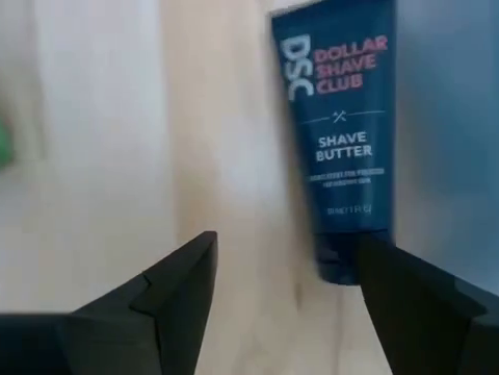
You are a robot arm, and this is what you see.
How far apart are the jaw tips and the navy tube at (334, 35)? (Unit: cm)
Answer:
approx. 7 centimeters
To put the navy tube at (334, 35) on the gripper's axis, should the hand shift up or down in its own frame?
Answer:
up
